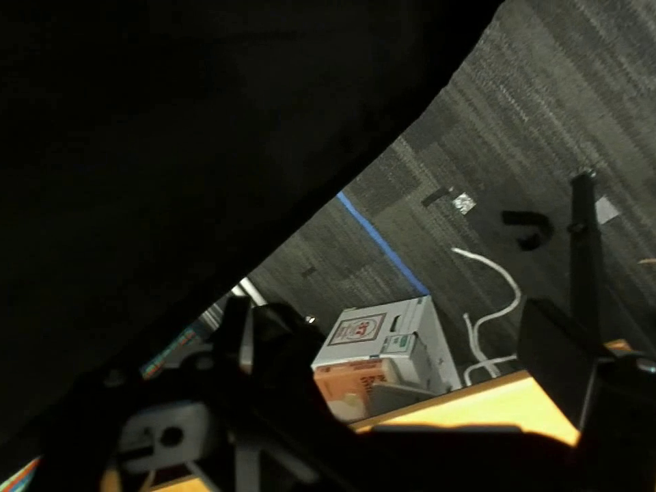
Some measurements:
How far is the point at (402, 222) from where the picture was taken, in feet? Tell me briefly.
Answer: Close to 5.3 ft.
What's the distance from my viewpoint to the white box near (381, 334), in feet? Tell me briefly.
Answer: Close to 5.2 ft.
If you measured from the camera, how much farther would the point at (386, 365) be than the point at (602, 35), in feet? Tell me briefly.
Answer: Estimated 0.8 ft.
need distance the white box near (381, 334) to the point at (538, 445)
[feet] Answer in a sentence.
Answer: It's about 5.0 ft.
Find the depth of the point at (529, 173). [feet] Answer in a sentence.
Answer: The depth is 4.6 ft.
What is the true 3D distance from the point at (386, 365) to the point at (191, 436), in feet? Tell me briefly.
Answer: approx 4.6 ft
